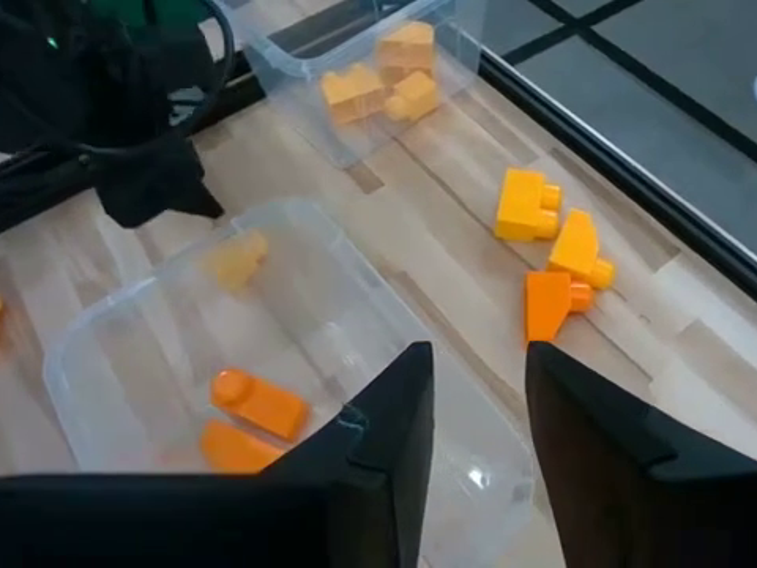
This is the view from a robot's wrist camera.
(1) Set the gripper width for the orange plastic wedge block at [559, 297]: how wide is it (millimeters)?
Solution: ~58 mm.
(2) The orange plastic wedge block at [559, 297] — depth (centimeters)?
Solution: ~43.5 cm.
